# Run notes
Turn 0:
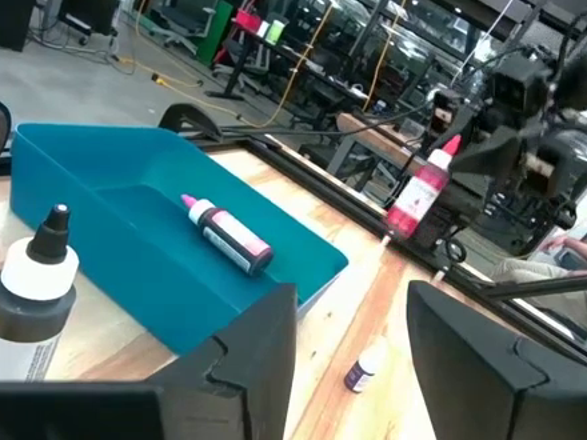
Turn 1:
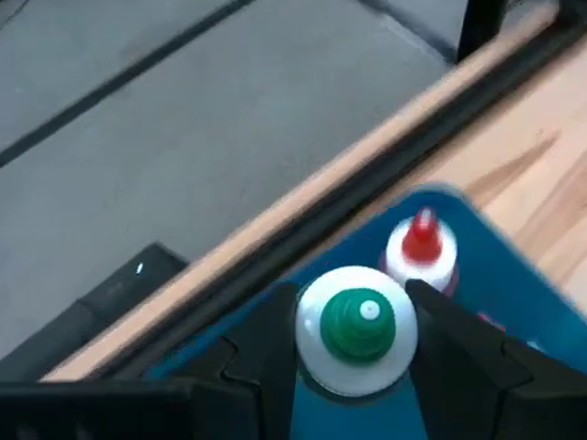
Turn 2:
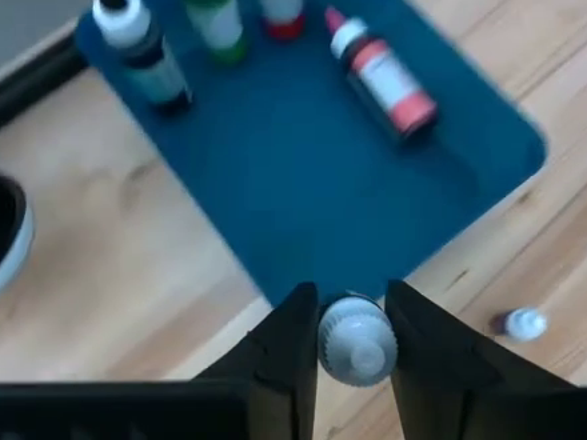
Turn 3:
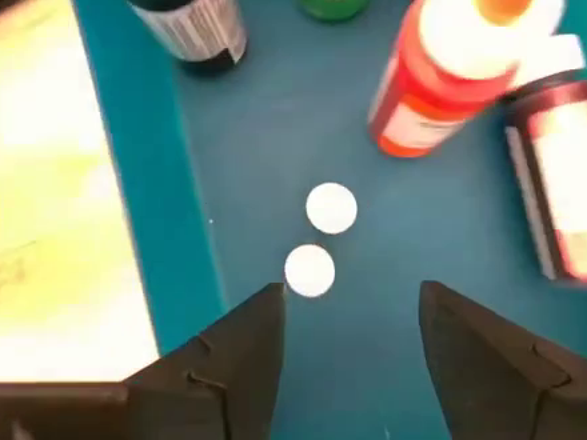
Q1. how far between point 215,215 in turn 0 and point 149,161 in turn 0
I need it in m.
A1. 0.108 metres

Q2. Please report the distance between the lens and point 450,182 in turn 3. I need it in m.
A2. 0.191 metres

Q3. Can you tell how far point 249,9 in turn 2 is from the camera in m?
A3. 0.348 metres

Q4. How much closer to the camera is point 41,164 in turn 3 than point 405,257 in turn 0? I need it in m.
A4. 0.522 metres

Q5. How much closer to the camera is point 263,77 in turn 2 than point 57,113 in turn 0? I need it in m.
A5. 2.152 metres

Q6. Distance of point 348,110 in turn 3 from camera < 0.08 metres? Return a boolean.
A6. false

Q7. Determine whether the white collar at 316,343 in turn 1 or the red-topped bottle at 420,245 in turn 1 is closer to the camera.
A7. the white collar

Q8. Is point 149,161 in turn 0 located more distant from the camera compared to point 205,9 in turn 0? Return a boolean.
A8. false

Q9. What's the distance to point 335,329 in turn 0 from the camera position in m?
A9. 0.438 metres

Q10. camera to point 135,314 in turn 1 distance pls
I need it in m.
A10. 0.278 metres

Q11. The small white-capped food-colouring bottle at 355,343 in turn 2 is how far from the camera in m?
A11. 0.086 metres

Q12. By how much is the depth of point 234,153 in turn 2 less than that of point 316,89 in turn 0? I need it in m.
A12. 3.475 metres

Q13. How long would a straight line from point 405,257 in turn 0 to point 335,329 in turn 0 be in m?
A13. 0.326 metres

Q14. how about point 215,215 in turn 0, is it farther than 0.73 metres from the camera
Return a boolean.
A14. false

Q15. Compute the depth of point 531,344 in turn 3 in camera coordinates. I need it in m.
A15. 0.068 metres

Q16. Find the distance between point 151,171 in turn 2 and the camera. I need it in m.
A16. 0.323 metres

